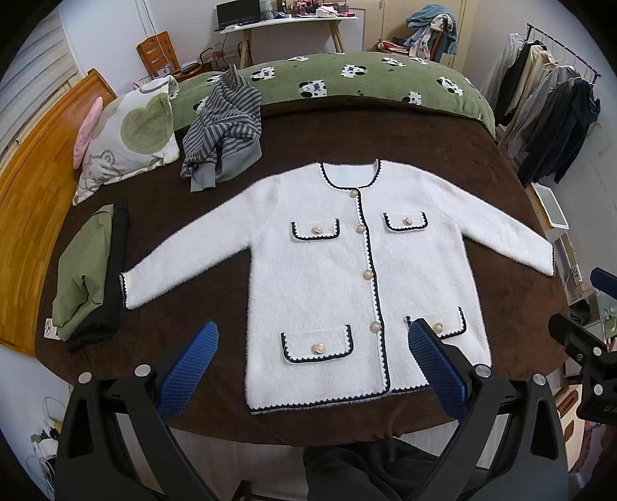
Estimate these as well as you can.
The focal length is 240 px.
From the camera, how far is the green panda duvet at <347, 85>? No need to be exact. 27 inches
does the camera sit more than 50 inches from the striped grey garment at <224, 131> No
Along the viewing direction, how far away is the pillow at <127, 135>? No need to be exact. 25 inches
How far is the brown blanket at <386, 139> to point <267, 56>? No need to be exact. 68 inches
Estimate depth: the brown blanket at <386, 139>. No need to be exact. 27 inches
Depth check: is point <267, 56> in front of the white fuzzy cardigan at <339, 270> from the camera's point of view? No
